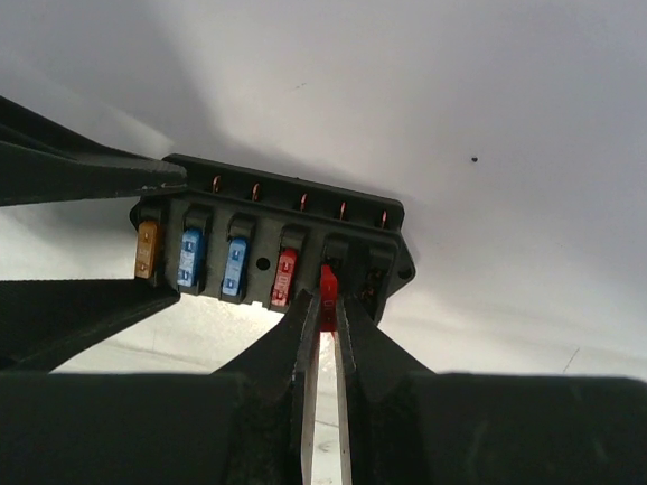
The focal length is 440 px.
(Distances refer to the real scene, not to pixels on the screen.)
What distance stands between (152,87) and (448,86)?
0.108 m

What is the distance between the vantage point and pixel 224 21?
0.508ft

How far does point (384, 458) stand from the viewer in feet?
0.168

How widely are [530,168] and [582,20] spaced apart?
0.167 feet

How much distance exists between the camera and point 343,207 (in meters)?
0.162

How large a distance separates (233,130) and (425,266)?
9.3 centimetres

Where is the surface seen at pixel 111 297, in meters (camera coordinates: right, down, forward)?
(-0.073, 0.019, 0.153)

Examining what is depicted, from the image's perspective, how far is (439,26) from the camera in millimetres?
149

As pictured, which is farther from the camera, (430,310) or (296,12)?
(430,310)

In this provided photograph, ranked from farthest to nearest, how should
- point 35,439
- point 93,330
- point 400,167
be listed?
point 400,167
point 93,330
point 35,439

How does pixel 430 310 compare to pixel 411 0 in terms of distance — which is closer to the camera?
pixel 411 0

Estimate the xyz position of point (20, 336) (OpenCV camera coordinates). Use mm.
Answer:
(-88, 27, 128)

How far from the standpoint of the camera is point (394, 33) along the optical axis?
0.151 meters

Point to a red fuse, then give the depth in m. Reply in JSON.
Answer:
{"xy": [329, 292], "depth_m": 0.142}

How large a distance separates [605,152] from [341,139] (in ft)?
0.319

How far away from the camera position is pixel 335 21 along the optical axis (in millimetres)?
151

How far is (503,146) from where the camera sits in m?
0.161

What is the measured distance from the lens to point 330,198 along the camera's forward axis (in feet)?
0.534
